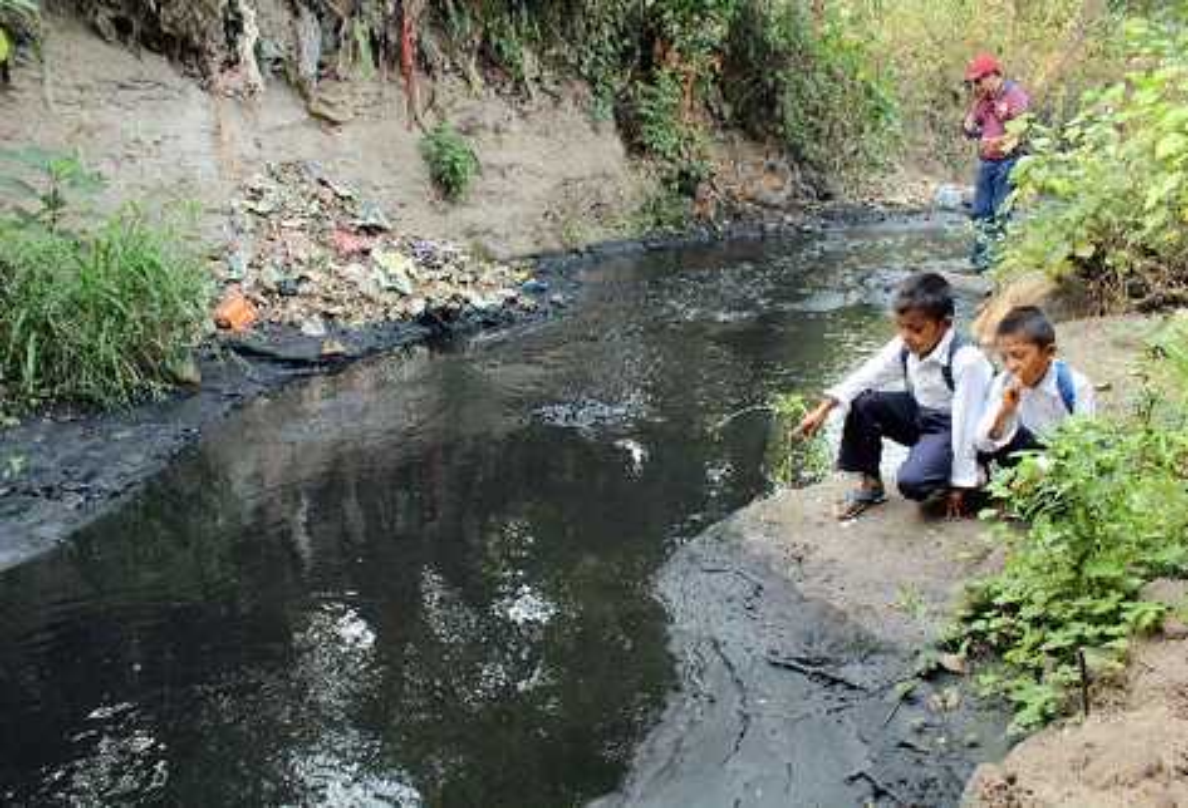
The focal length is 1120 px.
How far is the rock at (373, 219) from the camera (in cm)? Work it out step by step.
Endpoints: (355, 225), (391, 225)
Physical span ≈ 33.9 cm
Apparent span = 391 − 355 = 36 px
Depth = focal length × physical span ÷ apparent span = 1120 × 33.9 ÷ 36 = 1054.7 cm
